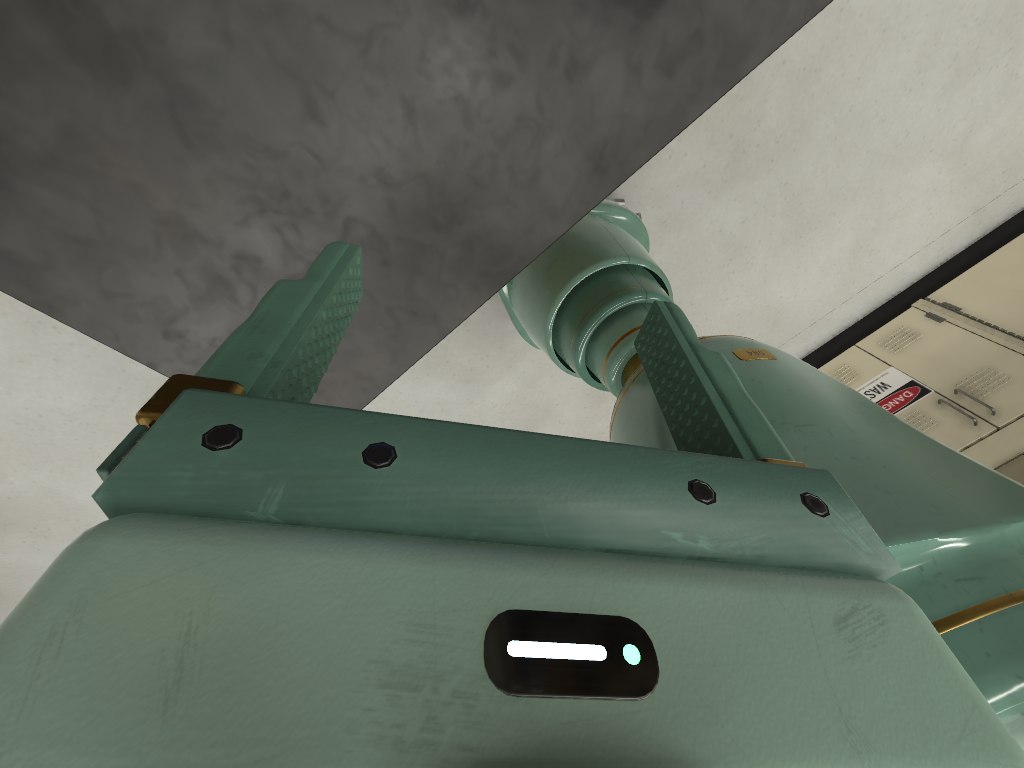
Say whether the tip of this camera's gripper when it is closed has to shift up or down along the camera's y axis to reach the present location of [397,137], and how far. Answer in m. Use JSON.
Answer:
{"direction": "up", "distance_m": 0.176}

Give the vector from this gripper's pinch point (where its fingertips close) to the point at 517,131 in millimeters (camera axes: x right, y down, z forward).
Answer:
(6, -192, 218)

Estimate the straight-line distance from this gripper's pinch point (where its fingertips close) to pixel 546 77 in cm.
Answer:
30.3

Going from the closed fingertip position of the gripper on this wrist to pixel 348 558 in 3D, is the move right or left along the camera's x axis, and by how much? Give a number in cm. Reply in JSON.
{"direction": "left", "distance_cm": 1.8}

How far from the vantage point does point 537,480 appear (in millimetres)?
62

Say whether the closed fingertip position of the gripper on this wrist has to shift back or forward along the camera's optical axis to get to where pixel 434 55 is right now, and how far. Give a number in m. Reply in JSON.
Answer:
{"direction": "forward", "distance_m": 0.175}

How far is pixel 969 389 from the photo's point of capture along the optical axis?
1.49 meters

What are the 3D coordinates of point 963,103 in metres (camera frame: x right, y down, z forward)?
(1.525, -0.947, 1.409)

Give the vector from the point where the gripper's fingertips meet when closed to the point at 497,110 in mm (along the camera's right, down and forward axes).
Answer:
(-12, -202, 205)

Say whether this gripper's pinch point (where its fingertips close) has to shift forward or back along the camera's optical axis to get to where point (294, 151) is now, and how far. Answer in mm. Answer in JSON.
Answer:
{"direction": "forward", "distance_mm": 190}

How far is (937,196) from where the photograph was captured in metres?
1.61

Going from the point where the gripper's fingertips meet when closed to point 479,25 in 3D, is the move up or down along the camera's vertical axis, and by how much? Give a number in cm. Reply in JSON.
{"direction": "up", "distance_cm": 24.4}

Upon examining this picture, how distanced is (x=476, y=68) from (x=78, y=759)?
1.358 feet

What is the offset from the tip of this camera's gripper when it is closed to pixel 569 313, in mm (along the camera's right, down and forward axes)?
(121, -117, 723)

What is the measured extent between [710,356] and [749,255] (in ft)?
5.68

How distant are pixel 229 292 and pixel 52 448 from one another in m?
1.63

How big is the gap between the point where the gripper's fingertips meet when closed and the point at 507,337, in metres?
1.39

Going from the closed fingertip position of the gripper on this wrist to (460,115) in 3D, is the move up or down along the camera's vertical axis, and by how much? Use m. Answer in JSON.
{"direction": "up", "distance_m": 0.195}

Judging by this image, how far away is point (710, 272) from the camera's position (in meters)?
1.57

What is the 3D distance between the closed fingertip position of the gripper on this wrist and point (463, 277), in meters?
0.30
